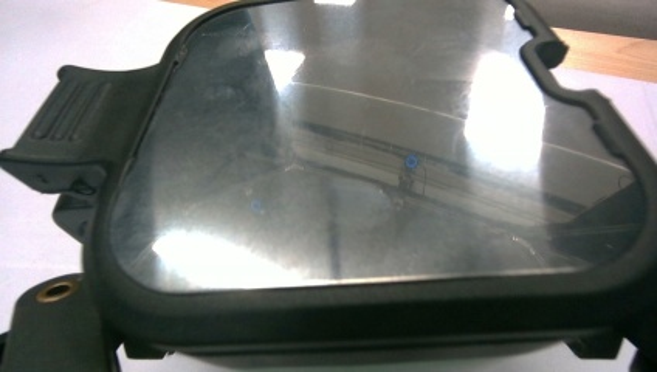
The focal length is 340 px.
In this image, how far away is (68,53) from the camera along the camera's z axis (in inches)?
9.50

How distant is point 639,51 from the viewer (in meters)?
0.206

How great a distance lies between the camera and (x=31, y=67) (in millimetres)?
234

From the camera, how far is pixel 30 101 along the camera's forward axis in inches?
8.31

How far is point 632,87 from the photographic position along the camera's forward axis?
0.169m

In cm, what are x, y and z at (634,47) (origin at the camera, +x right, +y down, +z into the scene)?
(19.2, -8.7, 21.0)

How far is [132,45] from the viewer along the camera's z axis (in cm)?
24.1

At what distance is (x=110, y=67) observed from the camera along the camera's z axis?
22.8 centimetres

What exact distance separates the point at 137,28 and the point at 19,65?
3.24 inches

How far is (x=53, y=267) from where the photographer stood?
14.0 centimetres

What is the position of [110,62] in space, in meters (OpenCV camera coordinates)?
(-0.150, -0.085, 0.231)

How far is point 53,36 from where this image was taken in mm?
258

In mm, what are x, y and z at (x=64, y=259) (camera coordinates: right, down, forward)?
(-113, 32, 143)
